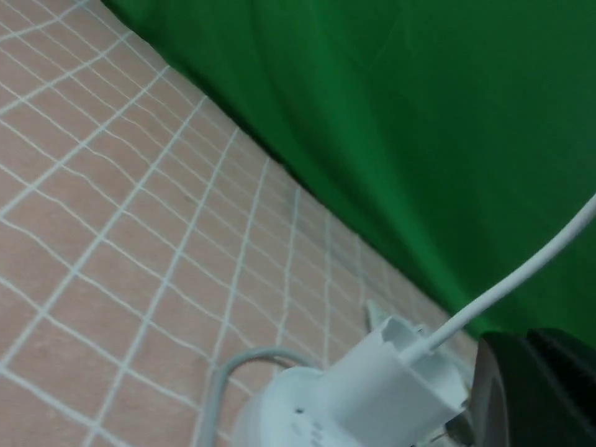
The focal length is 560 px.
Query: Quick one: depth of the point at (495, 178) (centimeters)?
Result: 67.6
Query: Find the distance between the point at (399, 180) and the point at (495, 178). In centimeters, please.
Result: 11.5
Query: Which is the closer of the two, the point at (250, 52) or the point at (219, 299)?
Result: point at (219, 299)
